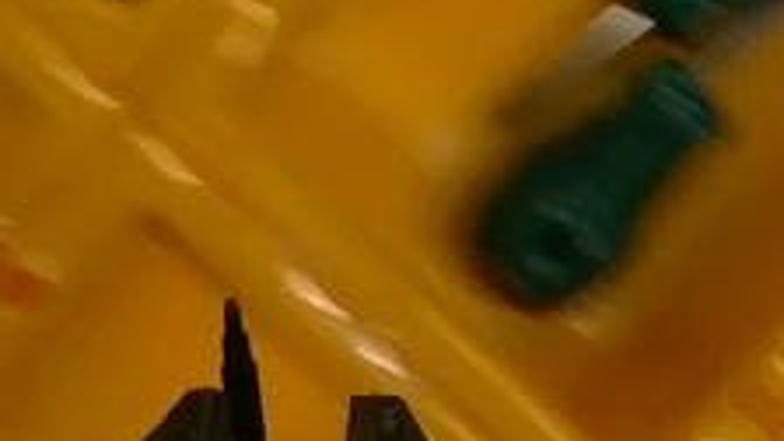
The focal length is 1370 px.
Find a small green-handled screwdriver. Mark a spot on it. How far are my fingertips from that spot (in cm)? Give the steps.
Where the fingertips would meet: at (290, 424), depth: about 14.9 cm
Small green-handled screwdriver: at (565, 218), depth: about 27.3 cm
Forward = object depth - fingertip depth = 27.3 - 14.9 = 12.4 cm
Right of the fingertips: about 5.0 cm
Down from the fingertips: about -2.7 cm
Straight-line distance = sqrt(forward^2 + right^2 + down^2) = sqrt(12.4^2 + 5.0^2 + (-2.7)^2) = 13.6 cm
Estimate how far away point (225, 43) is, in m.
0.223
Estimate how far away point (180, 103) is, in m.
0.223
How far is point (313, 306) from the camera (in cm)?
22.6
